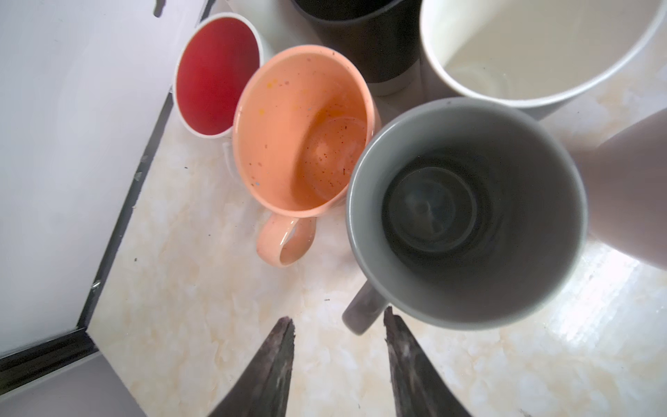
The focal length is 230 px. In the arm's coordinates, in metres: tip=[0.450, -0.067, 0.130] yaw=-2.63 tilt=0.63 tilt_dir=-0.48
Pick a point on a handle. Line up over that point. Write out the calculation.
Handle: at (281, 249)
Where the gripper would land: (351, 312)
Error right in the picture ≈ -0.050 m
Error up in the picture ≈ 0.023 m
Picture right, in the arm's axes = (cos(yaw), sin(yaw)) = (cos(-2.63), sin(-2.63)) = (-0.872, -0.490)
Picture up, in the arm's axes = (-sin(yaw), cos(yaw)) = (0.490, -0.872)
Move = error right × picture right + error up × picture up = -0.050 × (-0.872, -0.490) + 0.023 × (0.490, -0.872) = (0.055, 0.004) m
New position = tip + move = (0.450, -0.067) + (0.055, 0.004) = (0.505, -0.063) m
Distance to move = √(0.055² + 0.004²) = 0.055 m
Lined up already (within 0.02 m)? 0.055 ≥ 0.02, so no
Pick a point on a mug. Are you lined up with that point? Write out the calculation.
Mug: at (306, 119)
Where the gripper would land: (351, 312)
Error right in the picture ≈ -0.051 m
Error up in the picture ≈ 0.113 m
Picture right, in the arm's axes = (cos(yaw), sin(yaw)) = (cos(-2.63), sin(-2.63)) = (-0.872, -0.490)
Picture up, in the arm's axes = (-sin(yaw), cos(yaw)) = (0.490, -0.872)
Move = error right × picture right + error up × picture up = -0.051 × (-0.872, -0.490) + 0.113 × (0.490, -0.872) = (0.100, -0.074) m
New position = tip + move = (0.450, -0.067) + (0.100, -0.074) = (0.550, -0.141) m
Distance to move = √(0.100² + (-0.074)²) = 0.124 m
Lined up (within 0.02 m)? 0.124 ≥ 0.02, so no
